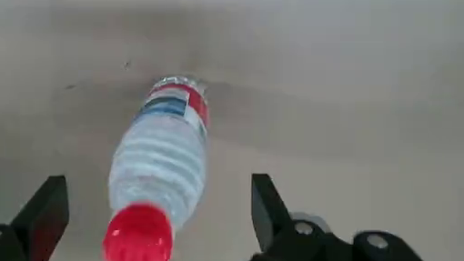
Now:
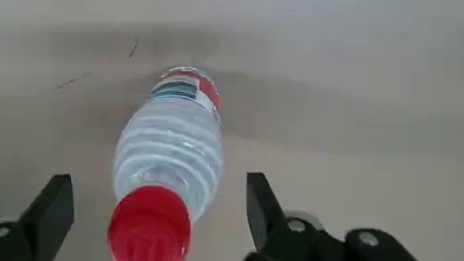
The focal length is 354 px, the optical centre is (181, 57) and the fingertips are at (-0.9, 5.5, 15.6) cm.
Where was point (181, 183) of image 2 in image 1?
[165, 200]
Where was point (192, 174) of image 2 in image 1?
[175, 191]
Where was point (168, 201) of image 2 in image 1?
[152, 218]
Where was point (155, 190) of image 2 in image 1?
[142, 208]
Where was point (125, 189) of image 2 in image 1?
[119, 201]
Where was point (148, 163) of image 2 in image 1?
[138, 182]
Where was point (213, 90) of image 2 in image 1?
[202, 102]
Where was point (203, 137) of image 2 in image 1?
[186, 158]
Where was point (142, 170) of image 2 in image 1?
[132, 187]
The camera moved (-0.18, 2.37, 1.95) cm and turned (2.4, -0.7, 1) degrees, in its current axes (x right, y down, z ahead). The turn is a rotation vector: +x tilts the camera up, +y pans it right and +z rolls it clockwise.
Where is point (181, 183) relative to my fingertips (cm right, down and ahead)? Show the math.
Same point in image 1: (165, 200)
Lens distortion: small
With the camera's turn undone = (165, 200) rotated by (-2.4, 0.7, -1) degrees = (172, 218)
Parallax in y = 218 - 183 = 35 px
Pixels from centre = 218 - 57 = 161 px
Depth = (focal length · move down - pixels from centre · move ahead) / parallax = (354 · 2.37 - 161 · 1.95) / 35 = (838.98 - 313.95) / 35 = 525.03 / 35 = 15.0 cm
Right of the camera = (x - centre x) · depth / focal length = (181 - 181) · 15.0 / 354 = 0.0 cm
Down from the camera = (y - centre y) · depth / focal length = (183 - 57) · 15.0 / 354 = 5.3 cm
From the fingertips = (right, down, depth) - fingertips = (0.0, 5.3, 15.0) - (-0.9, 5.5, 15.6) = (0.9, -0.2, -0.6) cm
Between the fingers? yes
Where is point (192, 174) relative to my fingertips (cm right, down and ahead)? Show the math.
Same point in image 1: (175, 191)
Lens distortion: small
With the camera's turn undone = (175, 191) rotated by (-2.4, 0.7, -1) degrees = (182, 208)
Parallax in y = 208 - 174 = 34 px
Pixels from centre = 208 - 57 = 151 px
Depth = (focal length · move down - pixels from centre · move ahead) / parallax = (354 · 2.37 - 151 · 1.95) / 34 = (838.98 - 294.45) / 34 = 544.53 / 34 = 16.0 cm
Right of the camera = (x - centre x) · depth / focal length = (192 - 181) · 16.0 / 354 = 0.5 cm
Down from the camera = (y - centre y) · depth / focal length = (174 - 57) · 16.0 / 354 = 5.3 cm
From the fingertips = (right, down, depth) - fingertips = (0.5, 5.3, 16.0) - (-0.9, 5.5, 15.6) = (1.4, -0.2, 0.4) cm
Between the fingers? yes
